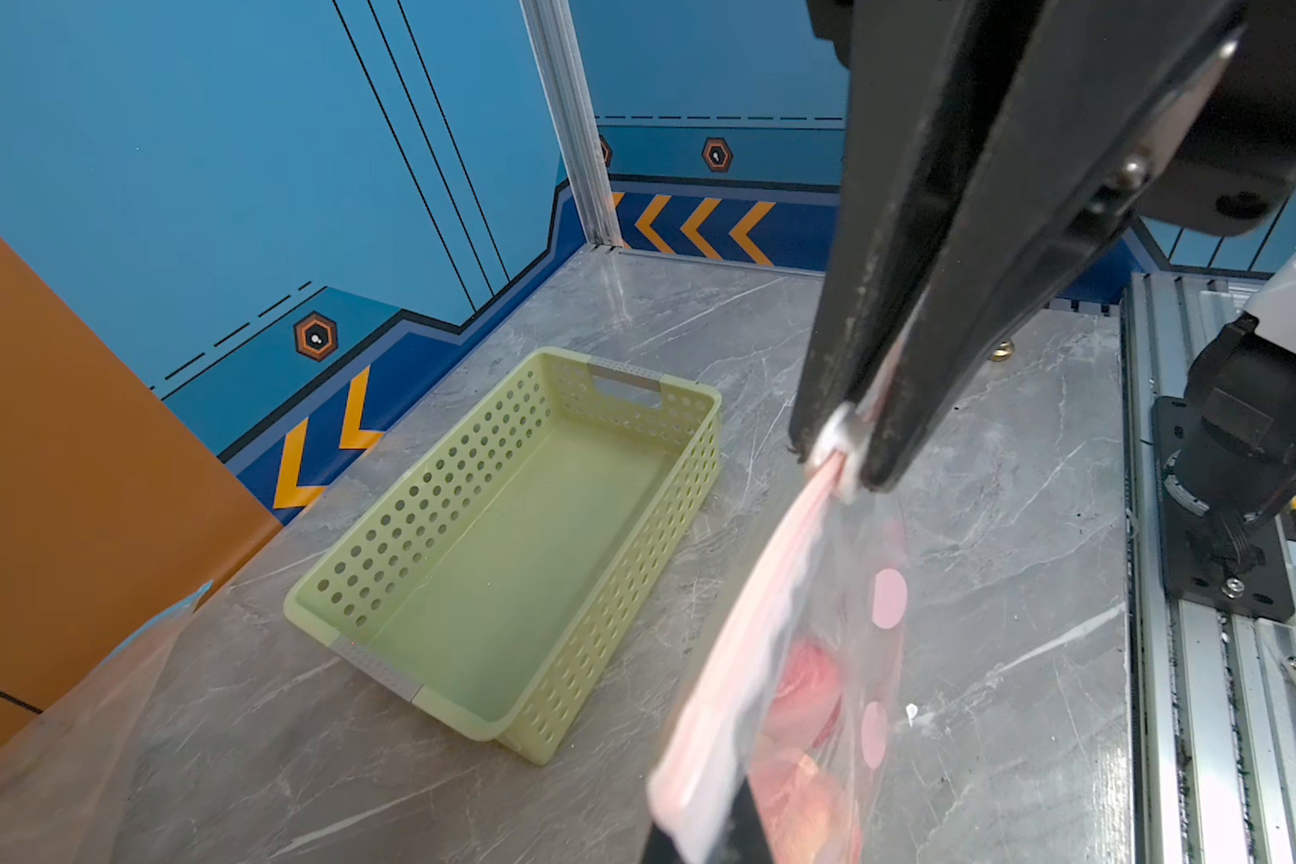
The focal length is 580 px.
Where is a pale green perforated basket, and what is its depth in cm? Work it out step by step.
Location: (484, 585)
Opposite edges: (406, 698), (606, 361)
Size in the image = sqrt((606 - 406)^2 + (698 - 361)^2) = 392 px
Actual size: about 30.1 cm
Distance from the camera = focal length * actual size / size in the image = 580 * 30.1 / 392 = 44.5 cm
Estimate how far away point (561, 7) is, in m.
0.739
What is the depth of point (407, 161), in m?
0.643
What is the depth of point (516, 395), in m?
0.552
